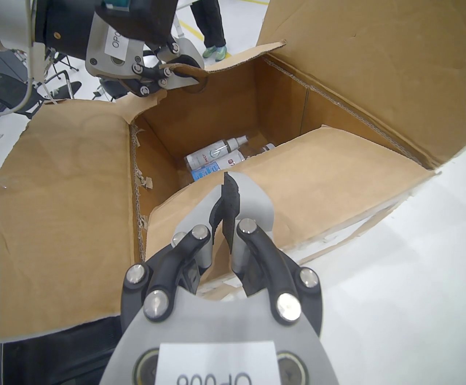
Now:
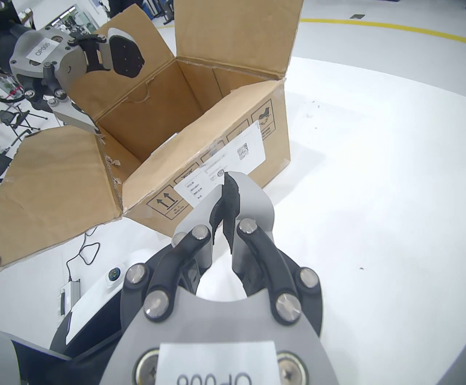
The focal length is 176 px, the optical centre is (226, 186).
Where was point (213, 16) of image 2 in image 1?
[341, 20]
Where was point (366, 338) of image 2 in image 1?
out of view
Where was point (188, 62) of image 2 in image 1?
[272, 63]
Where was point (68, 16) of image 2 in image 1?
out of view
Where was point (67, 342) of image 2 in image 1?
hidden
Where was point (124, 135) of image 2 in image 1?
[163, 127]
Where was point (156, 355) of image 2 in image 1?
on the gripper
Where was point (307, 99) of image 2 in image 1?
hidden
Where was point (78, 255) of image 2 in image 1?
hidden
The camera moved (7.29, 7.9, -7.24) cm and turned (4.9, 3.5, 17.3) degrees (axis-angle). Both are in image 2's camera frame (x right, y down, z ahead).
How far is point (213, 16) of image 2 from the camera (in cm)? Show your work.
In image 1: (341, 20)
Lens distortion: too large to triangulate
Depth by eye ≈ 25.1 cm
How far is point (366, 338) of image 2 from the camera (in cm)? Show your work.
In image 1: out of view, so can't triangulate
Depth by eye ≈ 17.6 cm
